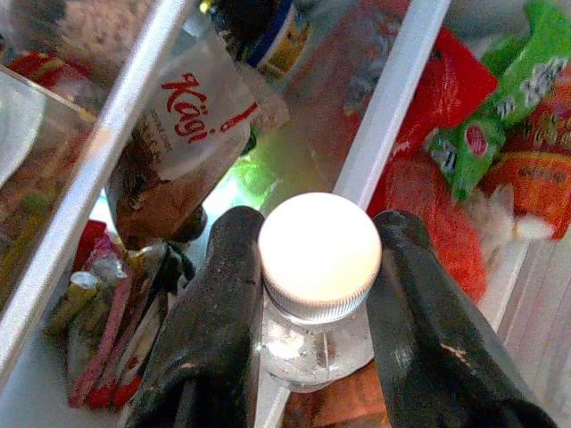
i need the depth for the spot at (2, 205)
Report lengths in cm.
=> 13.9
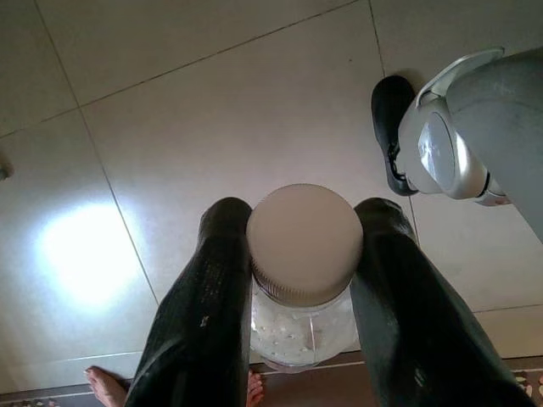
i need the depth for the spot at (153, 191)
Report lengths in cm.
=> 70.8
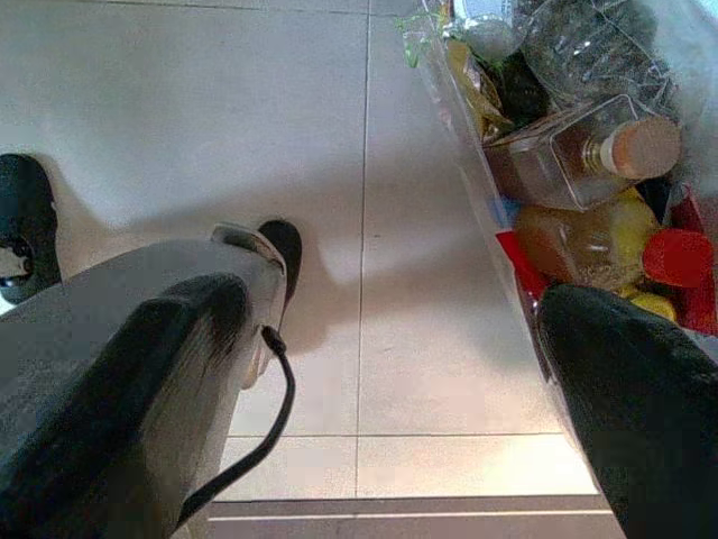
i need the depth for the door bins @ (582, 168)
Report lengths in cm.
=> 31.2
